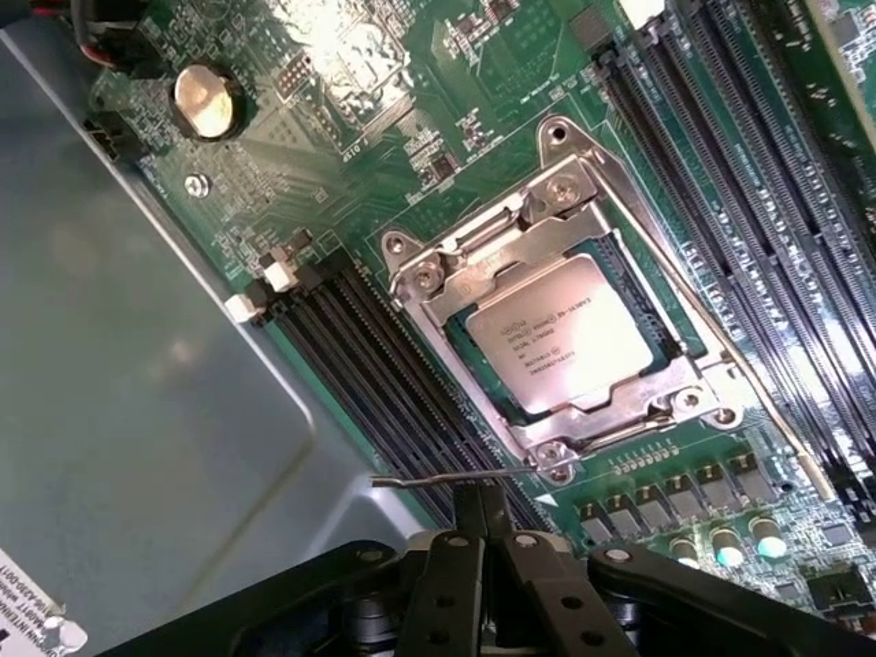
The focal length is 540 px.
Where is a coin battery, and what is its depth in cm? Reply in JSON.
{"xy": [208, 100], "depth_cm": 15.7}
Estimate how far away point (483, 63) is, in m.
0.136
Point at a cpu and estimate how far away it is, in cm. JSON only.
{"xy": [559, 340], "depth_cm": 15.4}
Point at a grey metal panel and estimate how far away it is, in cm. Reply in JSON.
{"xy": [122, 411], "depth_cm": 14.4}
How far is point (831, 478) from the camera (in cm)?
15.6
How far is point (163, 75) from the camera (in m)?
0.163
